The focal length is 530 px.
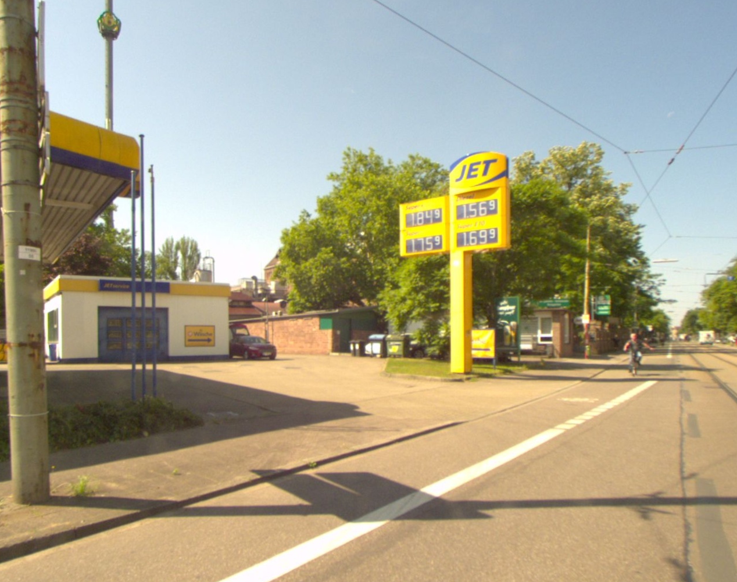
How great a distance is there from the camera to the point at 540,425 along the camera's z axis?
423 inches

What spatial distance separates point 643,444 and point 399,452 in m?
3.92

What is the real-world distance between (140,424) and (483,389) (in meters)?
12.1

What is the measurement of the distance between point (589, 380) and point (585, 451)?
14036mm

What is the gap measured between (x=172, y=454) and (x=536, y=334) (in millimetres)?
35333

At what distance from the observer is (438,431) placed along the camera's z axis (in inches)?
390

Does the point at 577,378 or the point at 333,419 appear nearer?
the point at 333,419

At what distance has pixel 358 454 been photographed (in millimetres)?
7667

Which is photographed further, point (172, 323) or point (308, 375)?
point (172, 323)

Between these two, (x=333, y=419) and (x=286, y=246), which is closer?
(x=333, y=419)

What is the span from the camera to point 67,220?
13.8m

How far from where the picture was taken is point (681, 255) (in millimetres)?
46220

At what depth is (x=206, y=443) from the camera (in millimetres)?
7778

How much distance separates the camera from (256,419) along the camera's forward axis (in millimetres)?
10351

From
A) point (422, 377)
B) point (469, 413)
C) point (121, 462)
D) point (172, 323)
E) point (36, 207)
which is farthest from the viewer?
point (172, 323)

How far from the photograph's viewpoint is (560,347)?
38.4 meters

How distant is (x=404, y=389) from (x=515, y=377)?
5.61m

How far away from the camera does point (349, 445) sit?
8.25 m

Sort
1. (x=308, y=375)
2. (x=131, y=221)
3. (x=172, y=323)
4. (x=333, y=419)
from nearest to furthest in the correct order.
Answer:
(x=131, y=221), (x=333, y=419), (x=308, y=375), (x=172, y=323)

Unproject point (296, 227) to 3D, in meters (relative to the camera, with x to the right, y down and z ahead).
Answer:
(-6.09, -4.90, 42.36)

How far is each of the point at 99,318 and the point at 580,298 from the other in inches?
1679

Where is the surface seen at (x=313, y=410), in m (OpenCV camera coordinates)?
(-1.30, 2.69, 11.59)

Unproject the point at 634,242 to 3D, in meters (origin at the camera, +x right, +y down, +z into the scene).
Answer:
(31.08, -5.39, 69.33)
